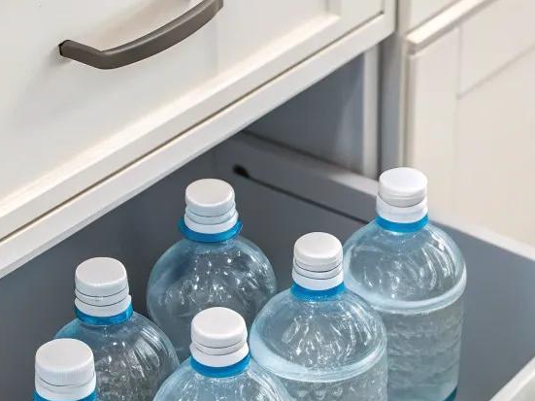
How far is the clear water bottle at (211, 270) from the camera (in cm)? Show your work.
Edge pixels: (186, 188), (253, 321)
Physical size ≈ 10.2 cm
Apparent size = √((253 - 186)² + (321 - 188)²) = 149 px
Focal length ≈ 1600 px
Depth = focal length × physical size / apparent size = 1600 × 10.2 / 149 = 109.5 cm
